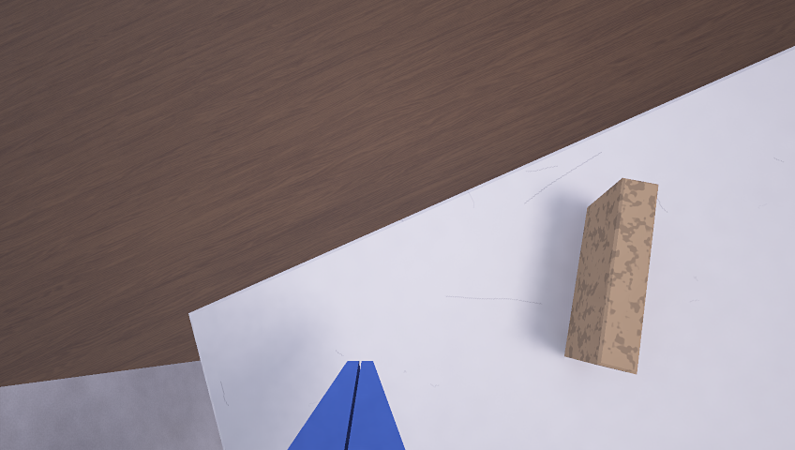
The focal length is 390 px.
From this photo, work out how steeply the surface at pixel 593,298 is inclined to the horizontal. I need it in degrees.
90°
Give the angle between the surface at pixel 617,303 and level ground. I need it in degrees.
0°
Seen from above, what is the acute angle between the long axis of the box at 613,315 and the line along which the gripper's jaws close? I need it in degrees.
75°
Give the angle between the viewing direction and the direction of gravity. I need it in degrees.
16°
